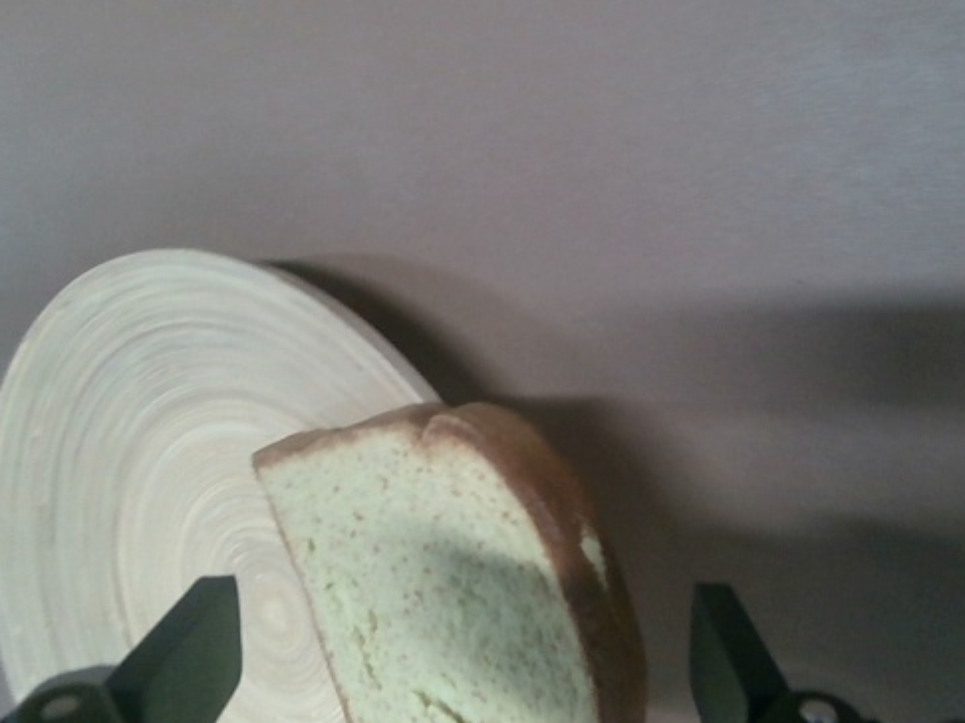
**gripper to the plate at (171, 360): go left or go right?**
Left.

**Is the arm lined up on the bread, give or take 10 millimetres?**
Nope.

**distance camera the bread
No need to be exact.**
202 millimetres.

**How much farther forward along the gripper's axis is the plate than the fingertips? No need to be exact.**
148 millimetres.

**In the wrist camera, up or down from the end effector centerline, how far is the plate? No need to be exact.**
28 millimetres up.

